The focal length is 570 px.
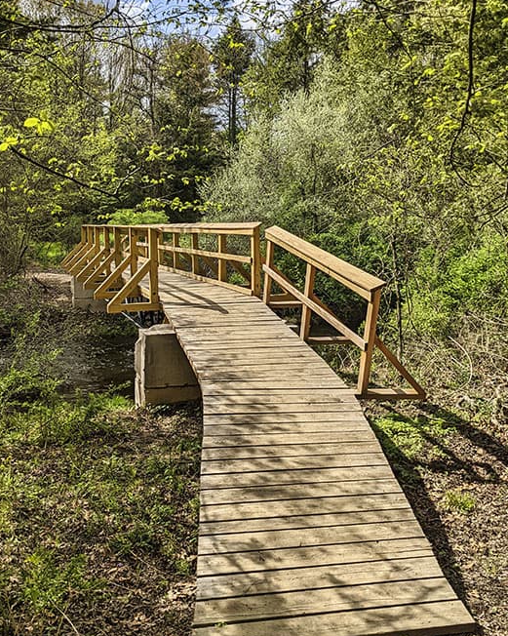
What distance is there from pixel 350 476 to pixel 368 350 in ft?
4.78

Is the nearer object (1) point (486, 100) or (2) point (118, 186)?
(2) point (118, 186)

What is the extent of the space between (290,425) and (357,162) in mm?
4123

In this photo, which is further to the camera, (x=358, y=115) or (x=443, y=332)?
(x=358, y=115)

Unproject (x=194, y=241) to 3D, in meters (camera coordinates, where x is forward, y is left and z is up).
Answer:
(9.92, 1.03, 1.33)

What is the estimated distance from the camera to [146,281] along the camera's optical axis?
9.95m

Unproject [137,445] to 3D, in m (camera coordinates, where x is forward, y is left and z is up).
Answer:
(5.81, 1.18, -1.30)

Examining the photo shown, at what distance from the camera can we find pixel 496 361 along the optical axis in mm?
6383

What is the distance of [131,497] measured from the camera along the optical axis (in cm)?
456

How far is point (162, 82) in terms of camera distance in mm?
5746

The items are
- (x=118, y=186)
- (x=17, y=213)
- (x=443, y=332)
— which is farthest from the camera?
(x=17, y=213)

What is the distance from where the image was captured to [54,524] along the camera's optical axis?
13.4 feet

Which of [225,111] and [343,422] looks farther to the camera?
[225,111]

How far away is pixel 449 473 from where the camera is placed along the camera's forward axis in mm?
4815

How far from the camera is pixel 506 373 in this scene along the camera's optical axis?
6215 millimetres

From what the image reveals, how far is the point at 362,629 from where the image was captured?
9.06 feet

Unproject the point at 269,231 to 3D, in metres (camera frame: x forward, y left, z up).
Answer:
(7.77, -0.21, 1.18)

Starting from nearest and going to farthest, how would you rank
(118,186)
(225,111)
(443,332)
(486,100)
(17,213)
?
(118,186) → (486,100) → (443,332) → (17,213) → (225,111)

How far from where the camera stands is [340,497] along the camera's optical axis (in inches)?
145

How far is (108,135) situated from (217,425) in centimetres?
1220

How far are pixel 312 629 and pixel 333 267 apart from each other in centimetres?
354

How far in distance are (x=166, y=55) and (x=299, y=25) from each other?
138 cm

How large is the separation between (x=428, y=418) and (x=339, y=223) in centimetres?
1028
